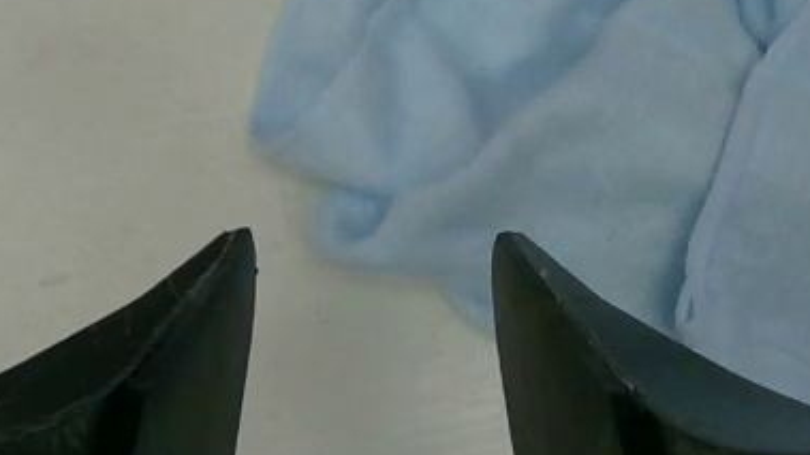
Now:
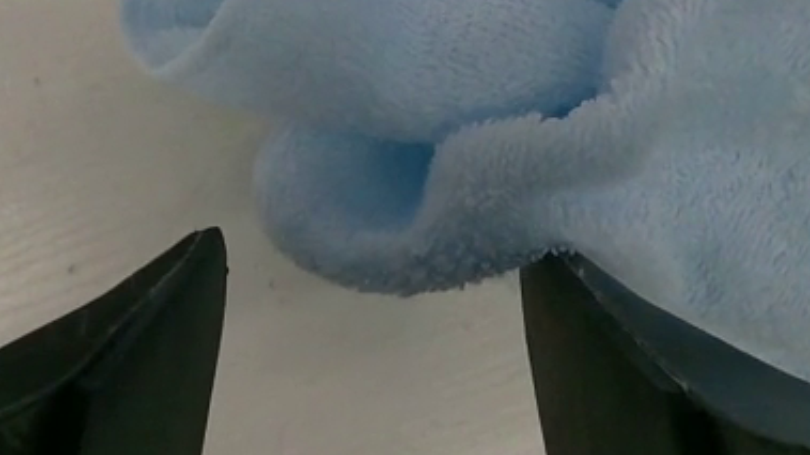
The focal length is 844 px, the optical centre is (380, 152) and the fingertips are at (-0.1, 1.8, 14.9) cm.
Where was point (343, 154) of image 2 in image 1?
[352, 203]
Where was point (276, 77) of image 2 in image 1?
[324, 158]
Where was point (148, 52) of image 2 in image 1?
[261, 141]
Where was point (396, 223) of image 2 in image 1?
[368, 237]
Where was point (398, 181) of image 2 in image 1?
[374, 215]
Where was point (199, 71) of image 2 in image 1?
[286, 151]
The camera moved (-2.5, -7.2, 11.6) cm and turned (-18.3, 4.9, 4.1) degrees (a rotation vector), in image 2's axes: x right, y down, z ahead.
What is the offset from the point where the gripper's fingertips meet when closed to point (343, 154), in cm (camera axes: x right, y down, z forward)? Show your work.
In image 1: (352, 203)
Lens distortion: small
Corrected for the turn = (352, 203) rotated by (18.3, -4.9, -4.1) degrees = (271, -67)
Disparity in y = -67 - 154 = -221 px
Pixels from centre = -67 - 152 = -219 px
Depth = (focal length * move down - pixels from centre * move ahead) / disparity = (844 * (-7.2) - (-219) * 11.6) / (-221) = (-6076.8 - (-2540.4)) / (-221) = -3536.4 / (-221) = 16.0 cm
Right of the camera = (x - centre x) * depth / focal length = (343 - 380) * 16.0 / 844 = -0.7 cm
Down from the camera = (y - centre y) * depth / focal length = (154 - 152) * 16.0 / 844 = 0.0 cm
Offset = (right, down, depth) - fingertips = (-0.7, 0.0, 16.0) - (-0.1, 1.8, 14.9) = (-0.6, -1.8, 1.1) cm
Between the fingers? no
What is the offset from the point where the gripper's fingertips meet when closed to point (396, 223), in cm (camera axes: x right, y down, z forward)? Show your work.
In image 1: (368, 237)
Lens distortion: small
Corrected for the turn = (368, 237) rotated by (18.3, -4.9, -4.1) degrees = (290, -33)
Disparity in y = -33 - 223 = -256 px
Pixels from centre = -33 - 152 = -185 px
Depth = (focal length * move down - pixels from centre * move ahead) / disparity = (844 * (-7.2) - (-185) * 11.6) / (-256) = (-6076.8 - (-2146)) / (-256) = -3930.8 / (-256) = 15.4 cm
Right of the camera = (x - centre x) * depth / focal length = (396 - 380) * 15.4 / 844 = 0.3 cm
Down from the camera = (y - centre y) * depth / focal length = (223 - 152) * 15.4 / 844 = 1.3 cm
Offset = (right, down, depth) - fingertips = (0.3, 1.3, 15.4) - (-0.1, 1.8, 14.9) = (0.4, -0.5, 0.5) cm
Between the fingers? maybe
